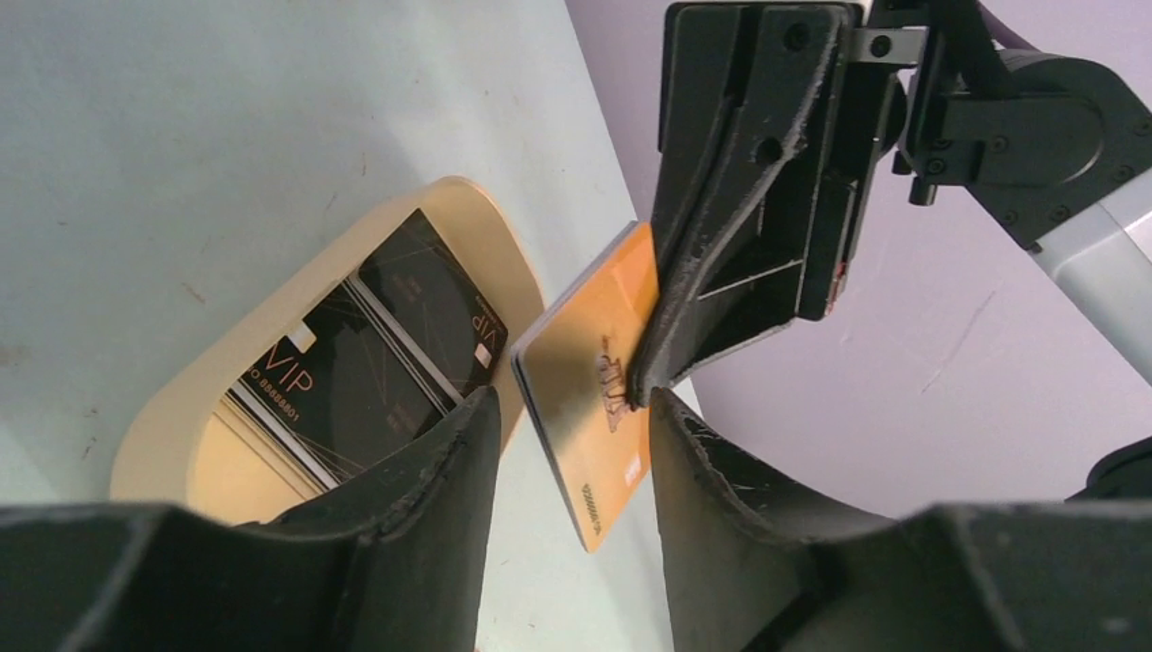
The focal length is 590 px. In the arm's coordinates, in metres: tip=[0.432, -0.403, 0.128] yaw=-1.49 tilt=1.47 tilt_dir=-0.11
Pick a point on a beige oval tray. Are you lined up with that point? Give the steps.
Beige oval tray: pixel (177, 421)
Where the gripper would land if it went straight down: (573, 397)
Gap right in the image ≈ -0.051 m
Gap up in the image ≈ -0.008 m
Image right, in the arm's axes = (cos(yaw), sin(yaw)) = (cos(-1.49), sin(-1.49)) = (0.081, -0.997)
Image up, in the arm's axes = (-sin(yaw), cos(yaw)) = (0.997, 0.081)
Move = gap right * image right + gap up * image up = -0.051 * (0.081, -0.997) + (-0.008) * (0.997, 0.081) = (-0.012, 0.050) m
New position = tip + move = (0.432, -0.403) + (-0.012, 0.050) = (0.420, -0.353) m
Length of the move = sqrt((-0.012)^2 + 0.050^2) = 0.051 m
Lined up (within 0.02 m)? 0.051 >= 0.02, so no
